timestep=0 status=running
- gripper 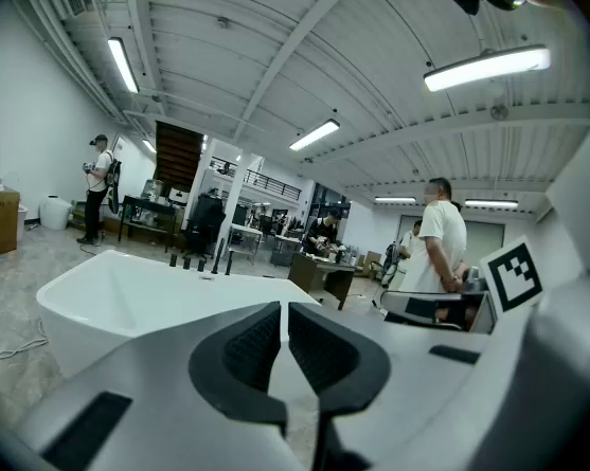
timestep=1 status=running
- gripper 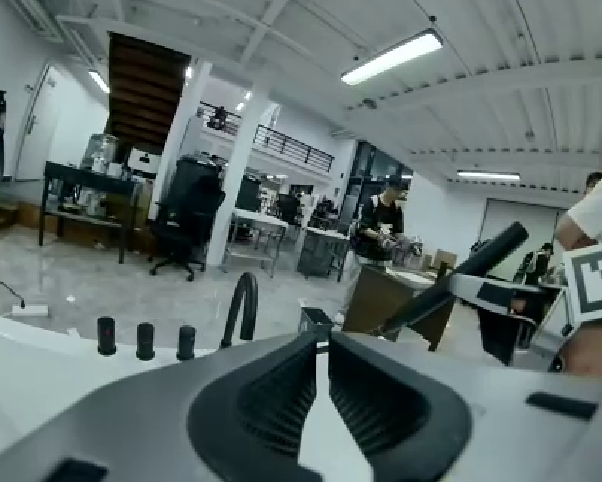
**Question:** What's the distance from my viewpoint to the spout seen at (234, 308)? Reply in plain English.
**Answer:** The image puts the spout seen at (234, 308) at a depth of 0.58 meters.

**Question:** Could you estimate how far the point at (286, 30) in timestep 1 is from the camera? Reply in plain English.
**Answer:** From where the picture was taken, the point at (286, 30) in timestep 1 is about 1.94 meters away.

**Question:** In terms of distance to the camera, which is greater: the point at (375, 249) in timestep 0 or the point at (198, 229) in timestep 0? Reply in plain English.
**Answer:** Between the point at (375, 249) in timestep 0 and the point at (198, 229) in timestep 0, the object deeper in the scene is the point at (375, 249) in timestep 0.

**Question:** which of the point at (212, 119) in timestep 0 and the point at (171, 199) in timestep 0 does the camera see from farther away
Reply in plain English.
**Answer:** Ranking the point at (212, 119) in timestep 0 and the point at (171, 199) in timestep 0 by depth, the farther comes out as the point at (171, 199) in timestep 0.

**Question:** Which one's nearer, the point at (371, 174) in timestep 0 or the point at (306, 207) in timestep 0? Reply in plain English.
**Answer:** Of the two, the point at (371, 174) in timestep 0 and the point at (306, 207) in timestep 0, the one nearest the camera is the point at (371, 174) in timestep 0.

